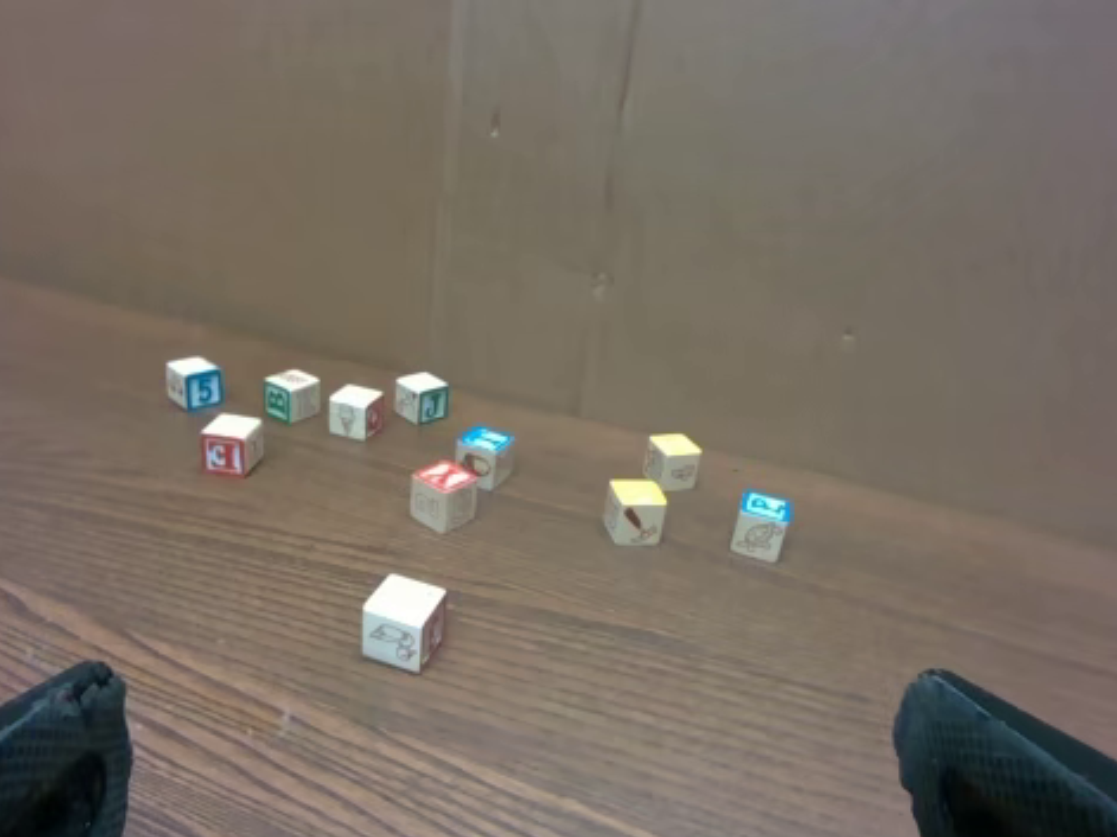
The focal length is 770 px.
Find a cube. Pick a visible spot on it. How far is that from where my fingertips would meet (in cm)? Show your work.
Where the fingertips would meet: at (529, 706), depth ≈ 9.5 cm
Cube: at (399, 631), depth ≈ 35.5 cm
Ahead = object depth - fingertip depth = 35.5 - 9.5 = 26.0 cm
Right of the fingertips ≈ -6.1 cm
Down from the fingertips ≈ 6.1 cm
Distance = √(ahead² + right² + down²) = √(26.0² + (-6.1)² + 6.1²) = 27.4 cm
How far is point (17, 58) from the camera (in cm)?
79.0
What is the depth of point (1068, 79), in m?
0.467
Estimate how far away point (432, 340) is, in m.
0.700
